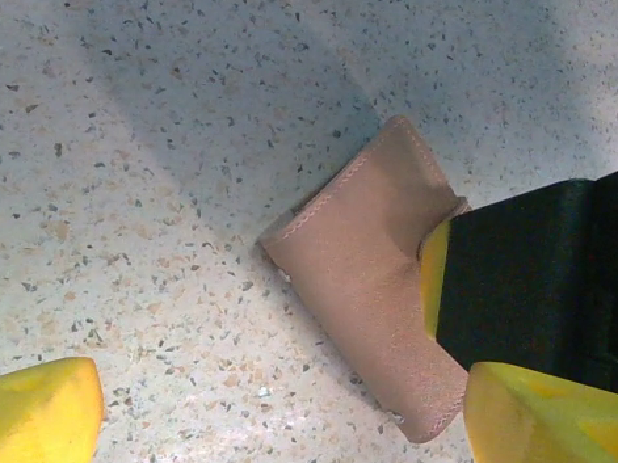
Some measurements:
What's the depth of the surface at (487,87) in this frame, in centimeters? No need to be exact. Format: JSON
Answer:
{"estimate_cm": 25}
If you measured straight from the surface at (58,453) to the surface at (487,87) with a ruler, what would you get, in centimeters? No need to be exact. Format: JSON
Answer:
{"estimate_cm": 24}
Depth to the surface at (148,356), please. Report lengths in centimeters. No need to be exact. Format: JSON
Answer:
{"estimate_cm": 16}
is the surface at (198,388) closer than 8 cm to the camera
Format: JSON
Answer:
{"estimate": false}
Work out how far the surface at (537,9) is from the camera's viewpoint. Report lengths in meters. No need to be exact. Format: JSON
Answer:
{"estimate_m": 0.28}
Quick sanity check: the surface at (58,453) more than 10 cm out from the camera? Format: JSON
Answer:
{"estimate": false}
